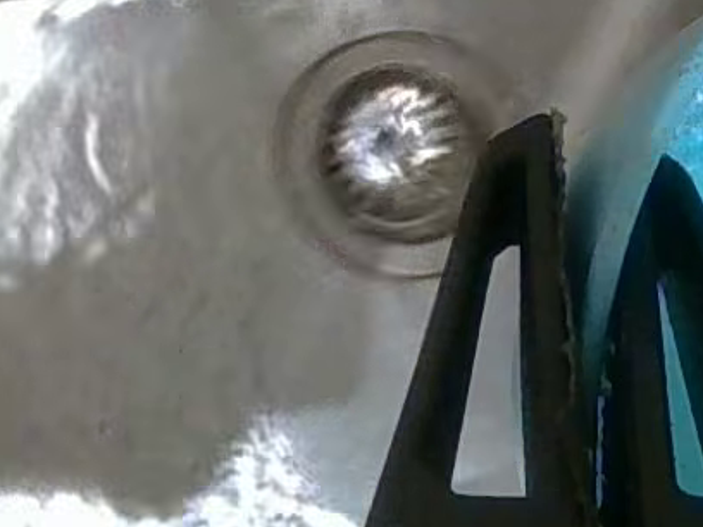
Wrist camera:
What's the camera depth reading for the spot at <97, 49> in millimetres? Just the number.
513

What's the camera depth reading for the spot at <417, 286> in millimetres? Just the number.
502

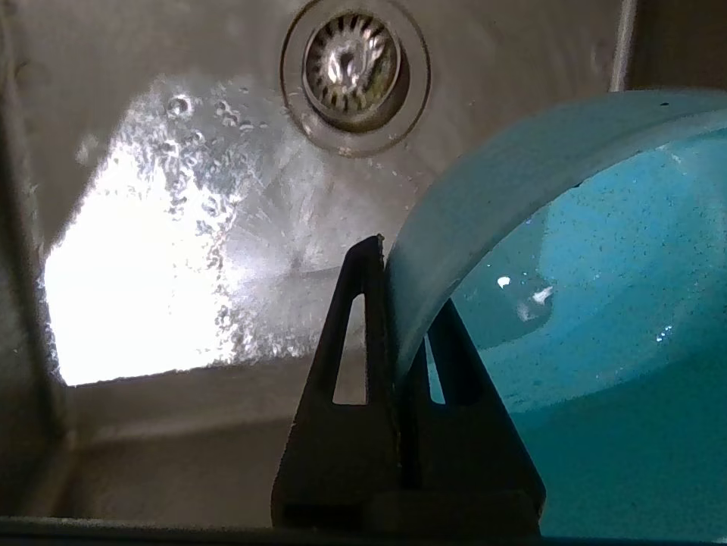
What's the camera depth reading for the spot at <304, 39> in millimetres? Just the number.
352

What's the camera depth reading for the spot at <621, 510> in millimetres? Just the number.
156

